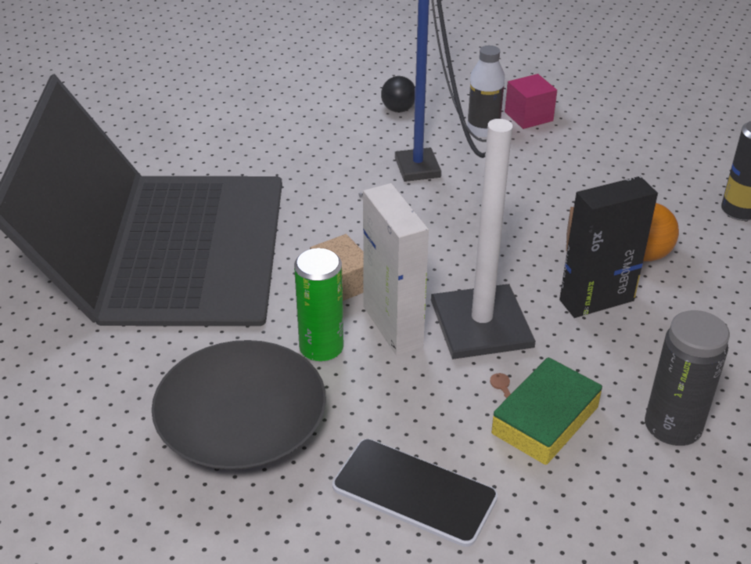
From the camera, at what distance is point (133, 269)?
133.5cm

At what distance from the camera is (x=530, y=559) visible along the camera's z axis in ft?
3.350

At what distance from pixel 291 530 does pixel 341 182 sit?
0.605 meters

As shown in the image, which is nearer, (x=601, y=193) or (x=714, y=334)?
(x=714, y=334)

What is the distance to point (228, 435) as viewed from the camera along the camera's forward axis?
113.5 cm

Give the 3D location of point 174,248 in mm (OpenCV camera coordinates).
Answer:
(-264, -43, 1366)

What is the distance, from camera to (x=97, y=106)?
1659 mm

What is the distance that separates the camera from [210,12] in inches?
75.29

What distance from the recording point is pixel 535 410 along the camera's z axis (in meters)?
1.123

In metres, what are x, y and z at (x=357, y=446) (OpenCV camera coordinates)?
(-0.019, 0.176, 1.119)

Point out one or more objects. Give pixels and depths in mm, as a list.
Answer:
- can [319, 305]: 1164 mm
- jar [687, 377]: 1059 mm

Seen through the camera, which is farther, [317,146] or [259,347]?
[317,146]

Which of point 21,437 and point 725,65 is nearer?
point 21,437

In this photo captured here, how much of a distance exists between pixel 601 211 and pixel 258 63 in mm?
796

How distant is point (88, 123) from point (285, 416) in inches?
21.05

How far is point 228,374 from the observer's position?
1.192 metres

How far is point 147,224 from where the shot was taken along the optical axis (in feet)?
4.612

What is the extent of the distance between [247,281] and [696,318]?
0.552m
